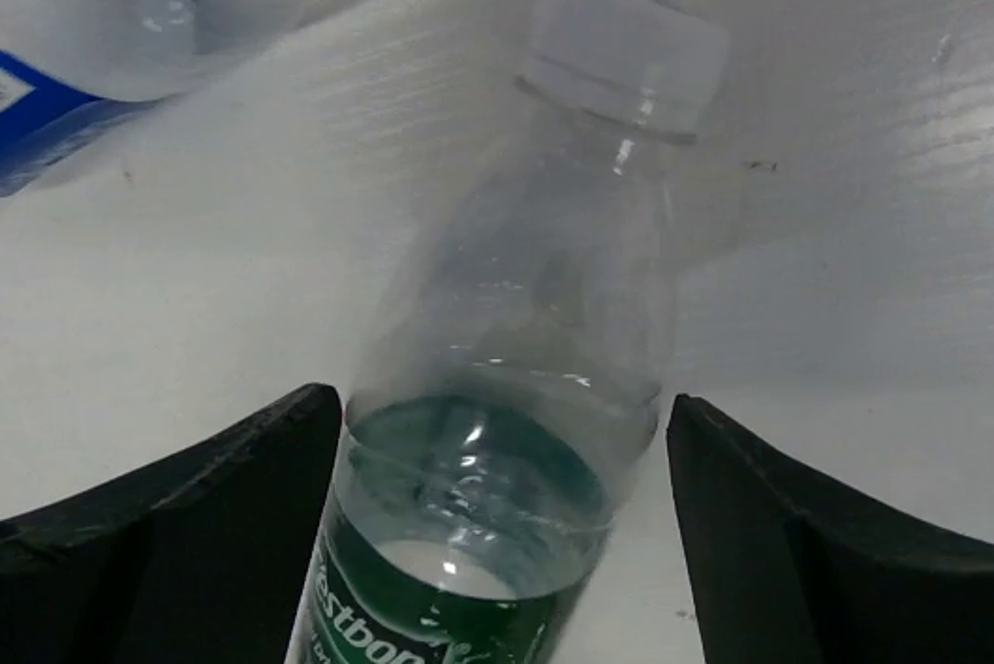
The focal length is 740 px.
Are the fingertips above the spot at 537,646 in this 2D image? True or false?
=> True.
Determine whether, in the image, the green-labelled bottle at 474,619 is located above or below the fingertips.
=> In the image, the green-labelled bottle at 474,619 is below the fingertips.
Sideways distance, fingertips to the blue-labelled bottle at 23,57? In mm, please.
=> It's 66 millimetres left.
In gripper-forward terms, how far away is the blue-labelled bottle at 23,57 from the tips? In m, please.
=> 0.013 metres or so.
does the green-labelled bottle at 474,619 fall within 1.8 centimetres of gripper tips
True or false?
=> False
